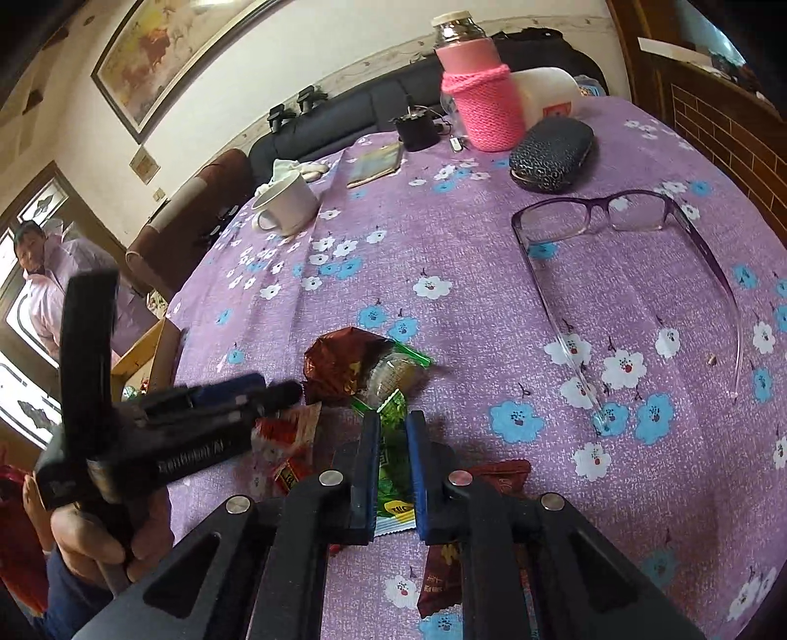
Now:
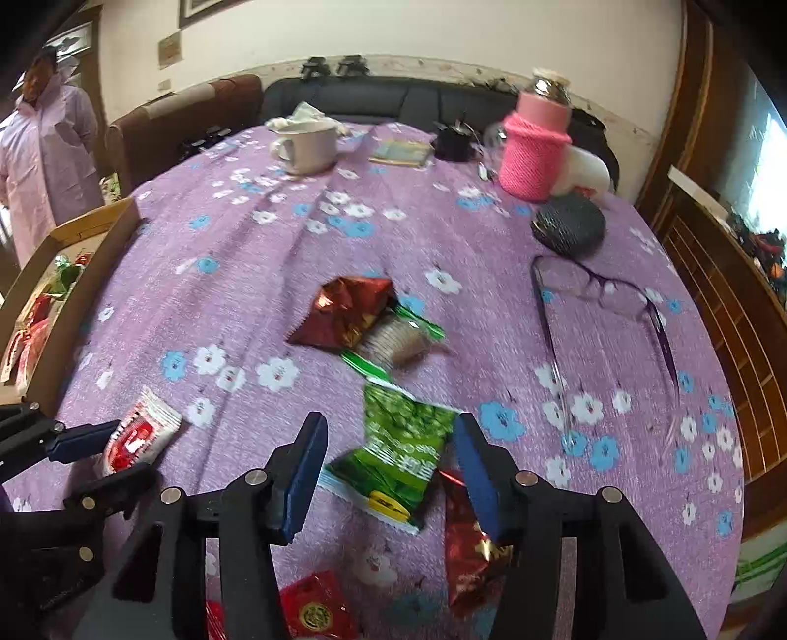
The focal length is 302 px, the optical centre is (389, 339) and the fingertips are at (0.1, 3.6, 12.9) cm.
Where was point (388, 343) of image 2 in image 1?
[375, 385]
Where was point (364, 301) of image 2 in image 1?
[343, 354]
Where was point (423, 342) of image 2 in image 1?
[414, 368]
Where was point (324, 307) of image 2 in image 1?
[310, 373]
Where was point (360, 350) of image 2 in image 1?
[361, 395]
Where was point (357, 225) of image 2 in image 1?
[346, 264]
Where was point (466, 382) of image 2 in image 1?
[471, 390]
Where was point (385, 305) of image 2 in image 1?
[367, 347]
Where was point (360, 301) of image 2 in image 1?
[340, 355]
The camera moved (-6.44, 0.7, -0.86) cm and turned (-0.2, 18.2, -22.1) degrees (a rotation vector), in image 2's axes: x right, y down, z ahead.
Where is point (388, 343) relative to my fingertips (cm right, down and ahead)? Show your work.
Match in image 1: (375, 385)
Lens distortion: small
Without the rotation = (375, 385) rotated by (0.2, -18.2, 22.1) degrees = (258, 359)
Disparity in x = 258 - 388 = -130 px
Pixels from centre = 258 - 389 = -131 px
Depth = (focal length * move right - pixels from centre * move ahead) / disparity = (302 * (-6.44) - (-131) * (-0.86)) / (-130) = (-1944.88 - 112.66) / (-130) = -2057.54 / (-130) = 15.8 cm
Right of the camera = (x - centre x) * depth / focal length = (388 - 389) * 15.8 / 302 = -0.1 cm
Down from the camera = (y - centre y) * depth / focal length = (343 - 339) * 15.8 / 302 = 0.2 cm
From the fingertips = (right, down, depth) - fingertips = (-0.1, 0.2, 15.8) - (0.1, 3.6, 12.9) = (-0.2, -3.4, 2.9) cm
Between the fingers? no
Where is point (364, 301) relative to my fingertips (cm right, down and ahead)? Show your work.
Match in image 1: (343, 354)
Lens distortion: small
Without the rotation = (343, 354) rotated by (0.2, -18.2, 22.1) degrees = (236, 314)
Disparity in x = 236 - 364 = -128 px
Pixels from centre = 236 - 389 = -153 px
Depth = (focal length * move right - pixels from centre * move ahead) / disparity = (302 * (-6.44) - (-153) * (-0.86)) / (-128) = (-1944.88 - 131.58) / (-128) = -2076.46 / (-128) = 16.2 cm
Right of the camera = (x - centre x) * depth / focal length = (364 - 389) * 16.2 / 302 = -1.3 cm
Down from the camera = (y - centre y) * depth / focal length = (301 - 339) * 16.2 / 302 = -2.0 cm
From the fingertips = (right, down, depth) - fingertips = (-1.3, -2.0, 16.2) - (0.1, 3.6, 12.9) = (-1.4, -5.6, 3.3) cm
Between the fingers? no
